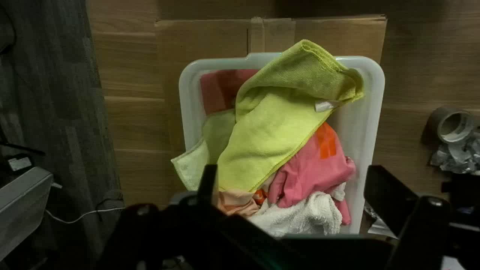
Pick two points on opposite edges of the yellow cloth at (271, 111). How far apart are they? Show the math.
Real size ≈ 12.2 cm
Endpoints: (245, 81), (302, 146)
Size in the image = √((302 - 245)² + (146 - 81)²) = 86 px
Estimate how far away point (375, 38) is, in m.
0.416
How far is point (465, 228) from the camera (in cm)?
11.0
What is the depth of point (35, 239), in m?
2.034
